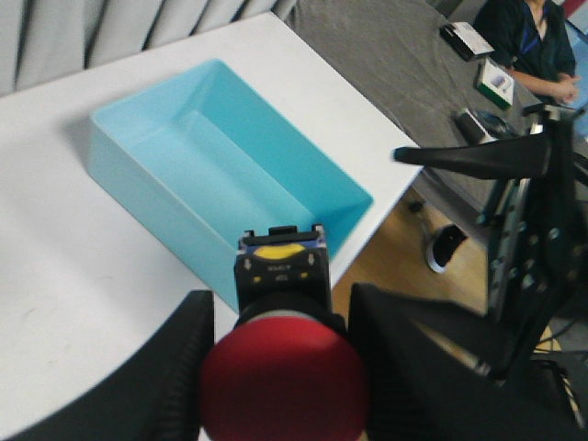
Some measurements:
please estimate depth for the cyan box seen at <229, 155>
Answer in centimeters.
roughly 69 cm
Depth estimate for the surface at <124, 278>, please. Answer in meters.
roughly 0.52 m
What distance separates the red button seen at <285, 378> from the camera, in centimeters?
roughly 9 cm
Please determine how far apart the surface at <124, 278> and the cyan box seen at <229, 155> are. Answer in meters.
roughly 0.25 m
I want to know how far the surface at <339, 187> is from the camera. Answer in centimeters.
roughly 67 cm
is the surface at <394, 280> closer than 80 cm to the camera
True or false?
false
